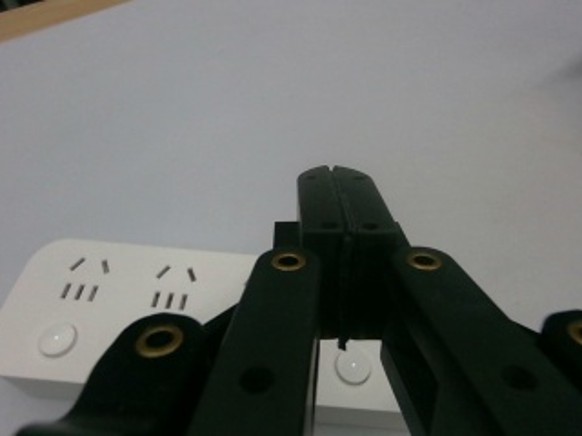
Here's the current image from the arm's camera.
Need the farther of the strip at pixel x=100, y=300 and the spot at pixel x=40, y=168 from the camera.
=> the spot at pixel x=40, y=168
Please tell me whether the spot at pixel x=568, y=355 or the spot at pixel x=66, y=91 is farther from the camera.
=> the spot at pixel x=66, y=91
How far away from the viewer does the spot at pixel x=197, y=267 sit in mm? Roughly is fine. Say it as you would aloud.
=> one hundred ninety-five millimetres
In this picture, how far from the camera is the spot at pixel x=471, y=295 in mm? Roughly is fine. Say it as you would aloud.
=> sixty-eight millimetres
Does the spot at pixel x=419, y=373 appear deeper in the image than the spot at pixel x=422, y=206?
=> no
How far off is the strip at pixel x=100, y=300 from the spot at pixel x=568, y=355 in mm? Roughly is fine. Say it as you would aloud.
=> one hundred eighty-one millimetres
Distance of the spot at pixel x=197, y=267 relative to the spot at pixel x=471, y=295 in mm? Roughly is fine. Say it as you would aloud.
=> one hundred forty-nine millimetres
